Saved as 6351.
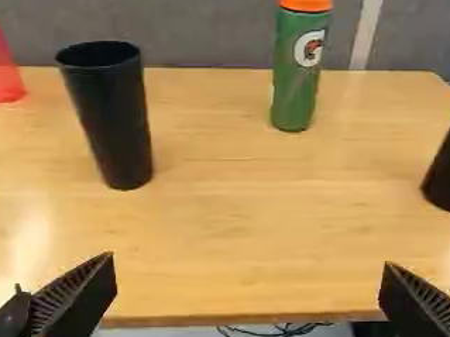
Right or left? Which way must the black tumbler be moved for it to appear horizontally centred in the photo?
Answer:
right
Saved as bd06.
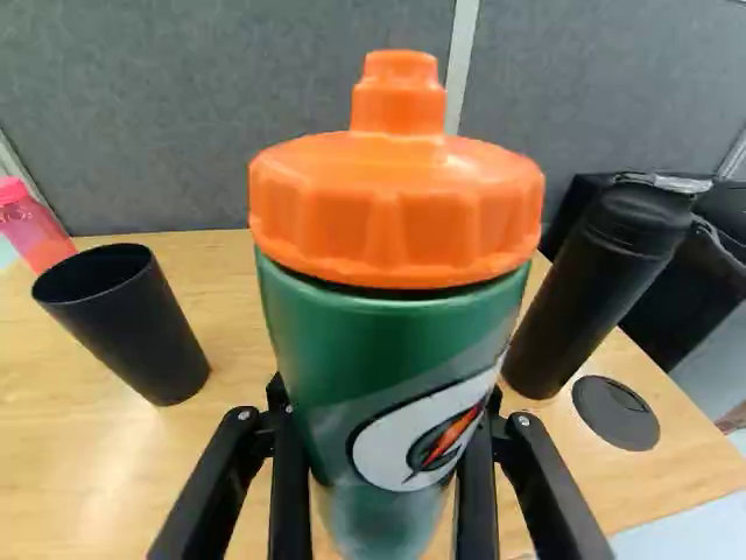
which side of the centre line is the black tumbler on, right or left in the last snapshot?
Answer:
left
